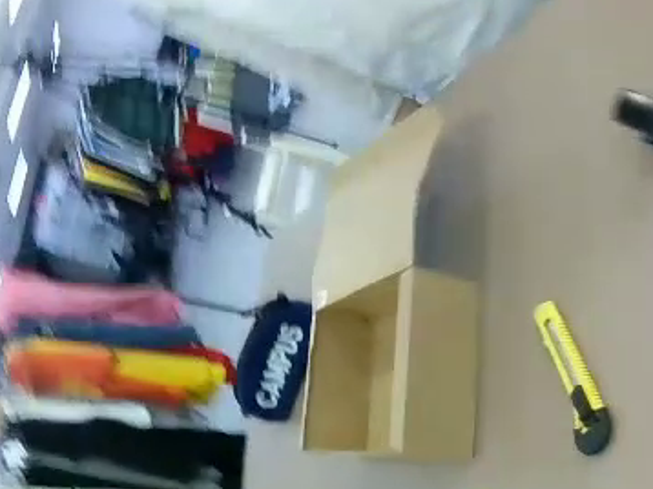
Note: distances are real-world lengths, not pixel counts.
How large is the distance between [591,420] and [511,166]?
0.954ft

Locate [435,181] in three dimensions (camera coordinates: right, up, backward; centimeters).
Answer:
(13.4, 7.9, -81.3)

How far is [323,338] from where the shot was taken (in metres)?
0.84

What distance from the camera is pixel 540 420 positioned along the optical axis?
21.48 inches

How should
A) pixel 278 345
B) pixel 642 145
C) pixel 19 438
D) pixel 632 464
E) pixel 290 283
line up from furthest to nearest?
pixel 19 438
pixel 290 283
pixel 278 345
pixel 642 145
pixel 632 464

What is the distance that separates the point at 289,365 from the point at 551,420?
56.8cm

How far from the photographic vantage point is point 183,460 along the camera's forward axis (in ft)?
6.99

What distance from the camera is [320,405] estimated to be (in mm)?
806

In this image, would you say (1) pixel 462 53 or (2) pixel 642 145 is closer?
(2) pixel 642 145

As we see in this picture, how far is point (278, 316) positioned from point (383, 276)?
0.35 metres

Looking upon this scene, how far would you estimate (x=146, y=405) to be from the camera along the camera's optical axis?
2151mm

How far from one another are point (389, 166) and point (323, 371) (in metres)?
0.27

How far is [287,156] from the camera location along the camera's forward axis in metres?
3.12

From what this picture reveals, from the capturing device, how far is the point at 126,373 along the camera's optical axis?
2.08 m

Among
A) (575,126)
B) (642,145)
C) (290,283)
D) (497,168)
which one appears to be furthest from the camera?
(290,283)

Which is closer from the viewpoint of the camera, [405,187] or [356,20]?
[405,187]

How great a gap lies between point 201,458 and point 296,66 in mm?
1593

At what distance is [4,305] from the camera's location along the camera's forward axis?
83.60 inches

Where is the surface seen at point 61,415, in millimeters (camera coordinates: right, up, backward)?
(-868, -548, -1998)

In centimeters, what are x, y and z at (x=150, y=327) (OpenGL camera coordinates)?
(-59.6, -27.6, -218.0)

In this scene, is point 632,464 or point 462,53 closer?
point 632,464

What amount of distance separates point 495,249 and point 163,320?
1823 mm

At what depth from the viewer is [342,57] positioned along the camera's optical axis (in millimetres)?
931
